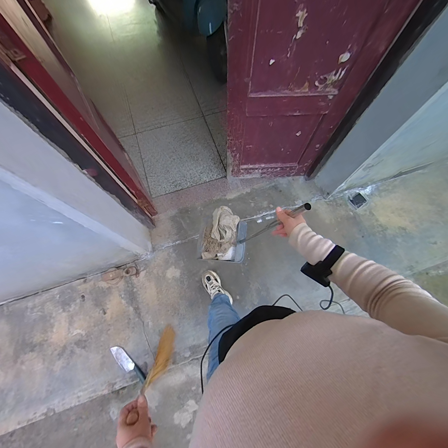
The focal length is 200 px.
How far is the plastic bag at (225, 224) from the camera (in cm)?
103.7
